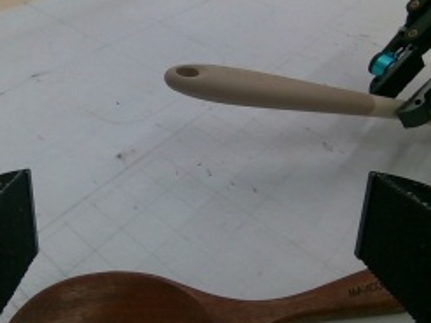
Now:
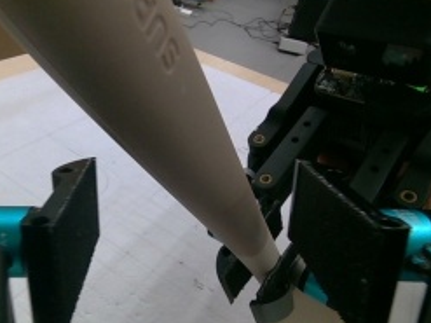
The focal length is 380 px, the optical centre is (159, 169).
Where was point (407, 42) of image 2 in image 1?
out of view
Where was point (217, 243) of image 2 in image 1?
[343, 114]
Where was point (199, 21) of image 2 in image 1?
out of view
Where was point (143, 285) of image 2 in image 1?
[273, 145]
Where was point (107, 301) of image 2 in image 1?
[240, 155]
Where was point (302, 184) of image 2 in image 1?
on the gripper
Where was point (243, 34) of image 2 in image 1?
out of view
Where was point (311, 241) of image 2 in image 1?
on the gripper
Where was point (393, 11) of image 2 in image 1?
out of view
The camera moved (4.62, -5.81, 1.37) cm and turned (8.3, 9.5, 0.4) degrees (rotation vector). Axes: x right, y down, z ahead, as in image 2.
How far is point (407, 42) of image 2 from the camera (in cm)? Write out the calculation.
In image 1: out of view, so can't triangulate
Depth by eye ≈ 13.3 cm
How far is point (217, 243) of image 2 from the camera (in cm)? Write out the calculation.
In image 1: (343, 114)
Lens distortion: small
Without the rotation = (343, 114) rotated by (-8.3, -9.5, -0.4) degrees = (269, 170)
Parallax in y = 170 - 243 = -73 px
Pixels from centre = 170 - 169 = 1 px
Depth = (focal length × move down - pixels from centre × move ahead) / parallax = (380 × (-5.81) - 1 × 1.37) / (-73) = (-2207.8 - 1.37) / (-73) = -2209.17 / (-73) = 30.3 cm
